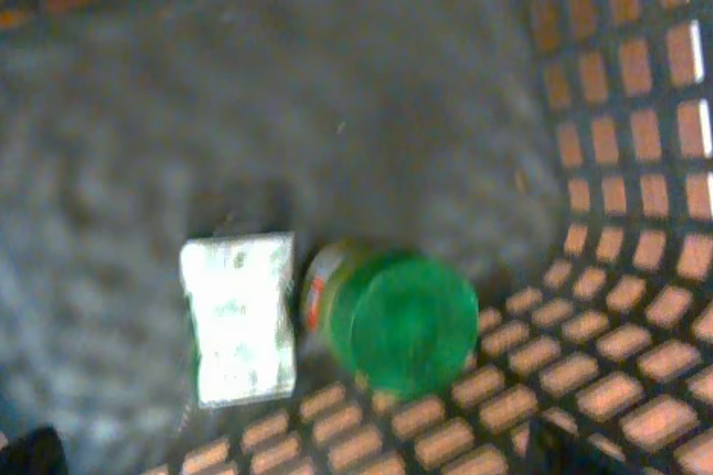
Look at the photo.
1. In this wrist photo, which way must the basket at (x=629, y=349) be shifted sideways to sit at the horizontal centre?
Left.
2. What horizontal direction, left or right, takes the green-lidded jar to the basket at (x=629, y=349) in this picture?
Right.
